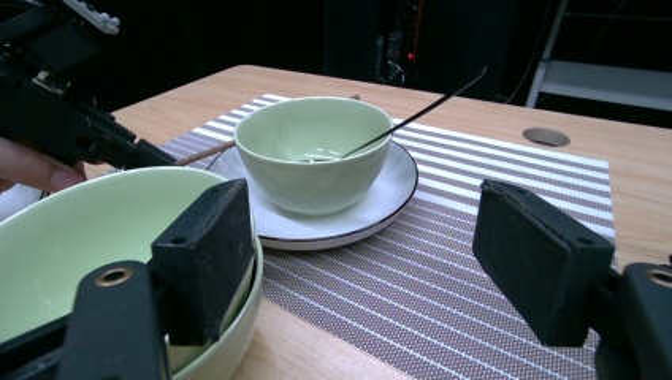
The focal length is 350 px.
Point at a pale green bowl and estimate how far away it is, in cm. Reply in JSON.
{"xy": [305, 129], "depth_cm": 32.0}
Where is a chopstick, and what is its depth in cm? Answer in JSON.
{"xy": [221, 148], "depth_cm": 32.1}
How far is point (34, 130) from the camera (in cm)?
19.8
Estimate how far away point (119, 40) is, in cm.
99.1
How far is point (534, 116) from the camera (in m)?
0.443
